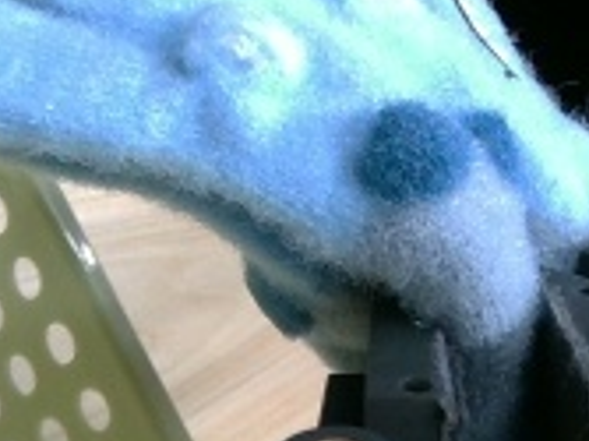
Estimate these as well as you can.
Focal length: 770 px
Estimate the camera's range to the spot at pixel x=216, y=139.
around 8.6 cm
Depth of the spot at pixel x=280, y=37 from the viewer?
around 9.0 cm
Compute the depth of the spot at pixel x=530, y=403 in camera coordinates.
around 8.8 cm
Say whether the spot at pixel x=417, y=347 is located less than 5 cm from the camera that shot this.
no
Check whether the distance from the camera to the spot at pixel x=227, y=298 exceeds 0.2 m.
yes
